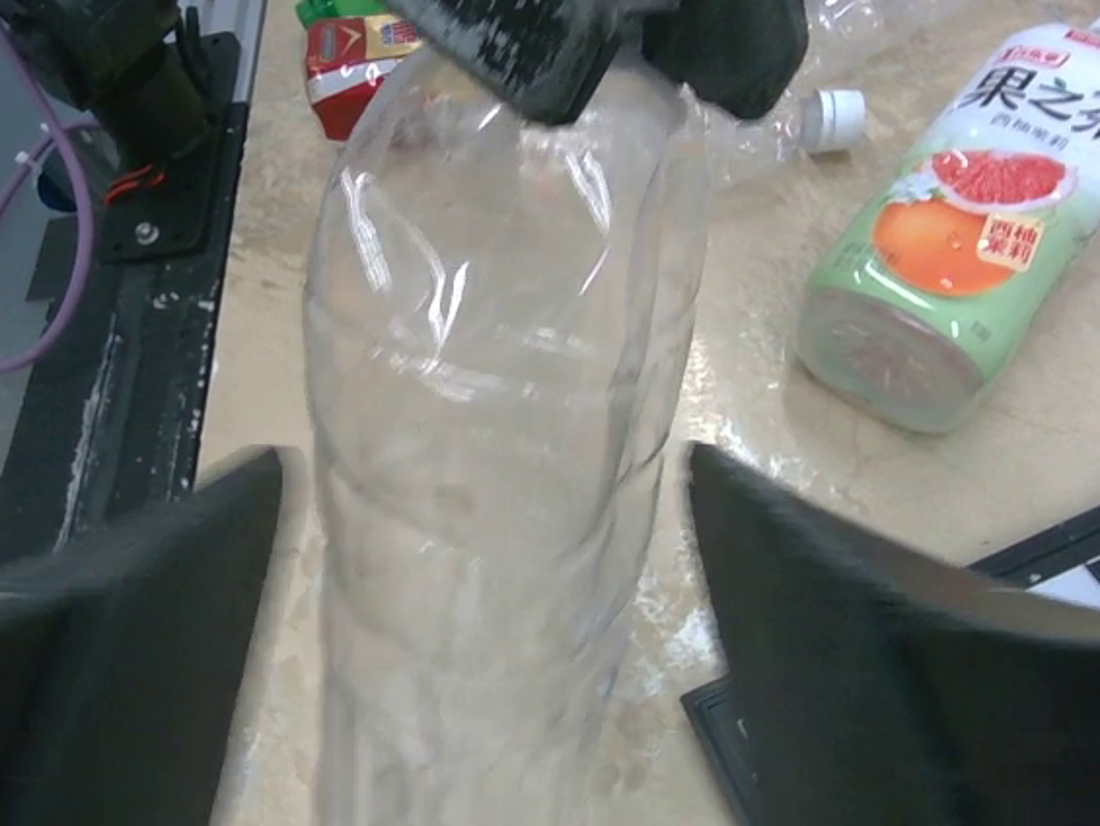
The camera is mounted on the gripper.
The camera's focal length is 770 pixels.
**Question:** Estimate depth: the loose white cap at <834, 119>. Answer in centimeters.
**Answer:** Approx. 39 centimeters

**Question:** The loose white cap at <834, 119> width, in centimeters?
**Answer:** Approx. 3 centimeters

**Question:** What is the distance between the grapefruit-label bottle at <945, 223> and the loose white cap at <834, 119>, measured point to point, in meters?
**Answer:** Approx. 0.12 meters

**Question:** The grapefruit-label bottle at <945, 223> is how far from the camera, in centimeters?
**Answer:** Approx. 29 centimeters

